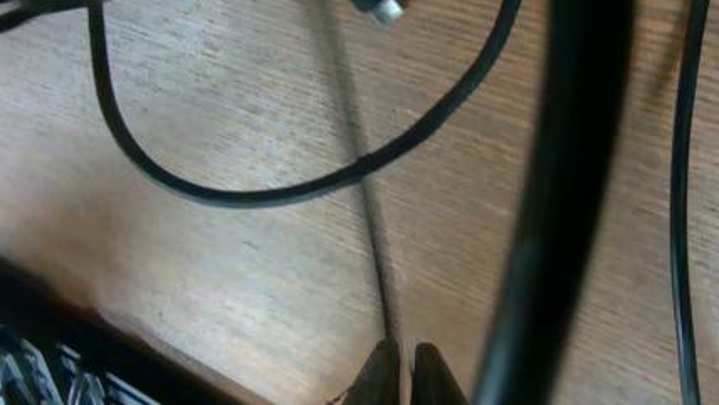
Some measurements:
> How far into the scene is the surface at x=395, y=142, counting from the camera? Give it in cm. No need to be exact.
The depth is 16 centimetres.
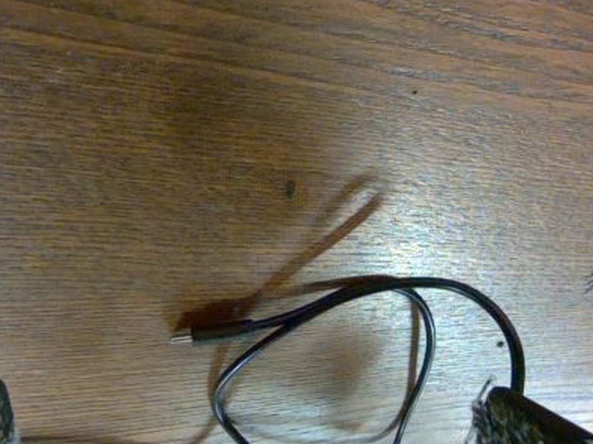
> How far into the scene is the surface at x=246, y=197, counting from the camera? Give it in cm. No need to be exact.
The depth is 14 centimetres.
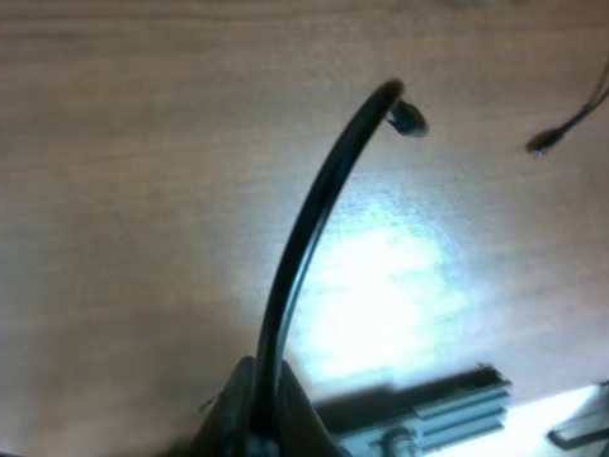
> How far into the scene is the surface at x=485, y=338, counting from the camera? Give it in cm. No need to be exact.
The depth is 40 centimetres.
